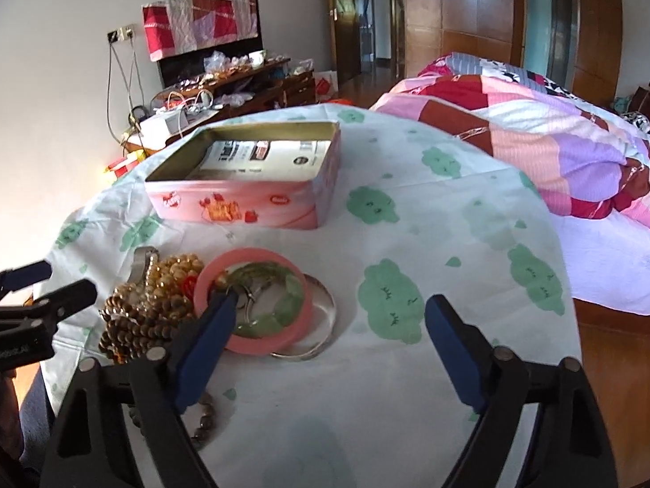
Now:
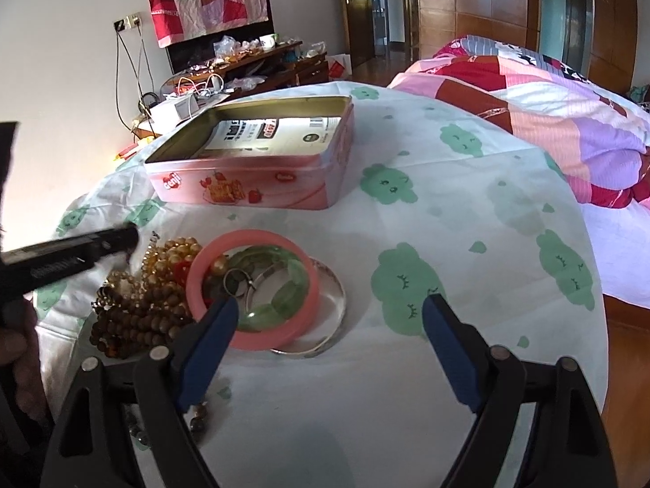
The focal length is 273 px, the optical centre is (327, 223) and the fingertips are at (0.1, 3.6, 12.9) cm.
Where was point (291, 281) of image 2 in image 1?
[289, 293]
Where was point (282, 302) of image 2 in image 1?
[281, 311]
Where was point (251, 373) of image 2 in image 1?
[254, 375]
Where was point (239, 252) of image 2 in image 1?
[239, 268]
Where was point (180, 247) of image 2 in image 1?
[183, 263]
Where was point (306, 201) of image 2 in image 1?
[298, 221]
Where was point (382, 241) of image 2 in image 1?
[367, 258]
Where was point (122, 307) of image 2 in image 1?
[130, 317]
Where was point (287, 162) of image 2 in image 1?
[281, 186]
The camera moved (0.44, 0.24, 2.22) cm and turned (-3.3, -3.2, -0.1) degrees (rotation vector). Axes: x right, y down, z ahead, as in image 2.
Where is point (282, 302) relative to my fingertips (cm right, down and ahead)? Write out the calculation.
In image 1: (281, 311)
Lens distortion: small
Without the rotation = (281, 311) rotated by (3.3, 3.2, 0.1) degrees = (297, 293)
Parallax in x = 297 - 282 = 15 px
Pixels from centre = 297 - 327 = -30 px
Depth = (focal length × move right - pixels from centre × move ahead) / parallax = (273 × 0.44 - (-30) × 2.22) / 15 = (120.12 - (-66.6)) / 15 = 186.72 / 15 = 12.4 cm
Right of the camera ≈ -2.2 cm
Down from the camera ≈ 3.7 cm
From the fingertips = (right, down, depth) - fingertips = (-2.2, 3.7, 12.4) - (0.1, 3.6, 12.9) = (-2.3, 0.1, -0.5) cm
Would the fingertips close on that exact spot? maybe
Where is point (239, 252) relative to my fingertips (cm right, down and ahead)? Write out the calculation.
In image 1: (239, 268)
Lens distortion: small
Without the rotation = (239, 268) rotated by (3.3, 3.2, 0.1) degrees = (256, 251)
Parallax in x = 256 - 239 = 17 px
Pixels from centre = 256 - 327 = -71 px
Depth = (focal length × move right - pixels from centre × move ahead) / parallax = (273 × 0.44 - (-71) × 2.22) / 17 = (120.12 - (-157.62)) / 17 = 277.74 / 17 = 16.3 cm
Right of the camera ≈ -5.6 cm
Down from the camera ≈ 1.8 cm
From the fingertips = (right, down, depth) - fingertips = (-5.6, 1.8, 16.3) - (0.1, 3.6, 12.9) = (-5.7, -1.8, 3.4) cm
Would the fingertips close on that exact spot? no
